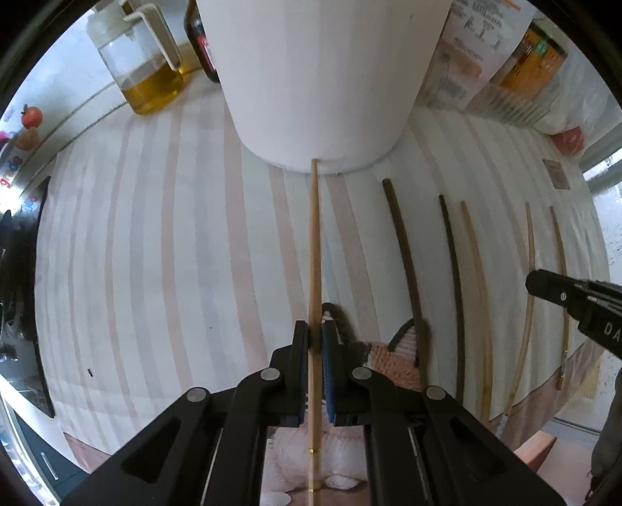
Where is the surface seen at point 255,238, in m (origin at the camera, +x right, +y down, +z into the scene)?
(-0.045, -0.021, 0.180)

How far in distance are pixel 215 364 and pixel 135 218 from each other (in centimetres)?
15.8

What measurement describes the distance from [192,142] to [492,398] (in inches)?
15.63

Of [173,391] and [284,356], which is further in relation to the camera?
[173,391]

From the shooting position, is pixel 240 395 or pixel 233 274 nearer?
pixel 240 395

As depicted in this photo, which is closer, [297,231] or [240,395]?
[240,395]

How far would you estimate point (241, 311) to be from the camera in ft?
0.558

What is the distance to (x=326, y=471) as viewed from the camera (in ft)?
0.456

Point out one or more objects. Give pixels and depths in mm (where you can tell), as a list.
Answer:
- white holder (319, 78)
- pale chopstick (315, 253): 135 mm

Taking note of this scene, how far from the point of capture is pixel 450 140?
0.204m

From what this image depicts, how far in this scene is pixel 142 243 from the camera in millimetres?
177

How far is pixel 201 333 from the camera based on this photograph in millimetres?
166

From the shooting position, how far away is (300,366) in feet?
0.267

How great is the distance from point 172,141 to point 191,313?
7.10 inches

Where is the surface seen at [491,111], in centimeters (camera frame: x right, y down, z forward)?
(24.8, -21.5, 21.0)

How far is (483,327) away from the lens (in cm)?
17.2

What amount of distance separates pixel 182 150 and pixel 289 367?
0.744 feet

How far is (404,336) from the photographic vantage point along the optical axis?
0.169 metres
